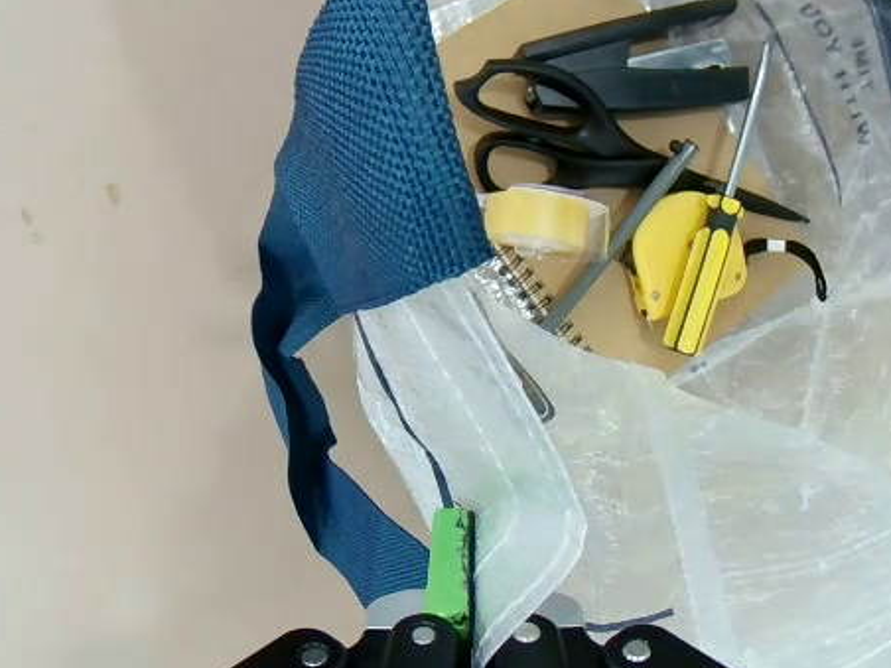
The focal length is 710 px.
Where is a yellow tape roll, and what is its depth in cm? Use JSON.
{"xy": [537, 221], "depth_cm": 35.0}
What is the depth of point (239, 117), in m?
0.355
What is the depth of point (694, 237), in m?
0.355
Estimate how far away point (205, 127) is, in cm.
35.3
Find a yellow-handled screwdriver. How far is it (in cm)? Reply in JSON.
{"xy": [716, 270], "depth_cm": 35.5}
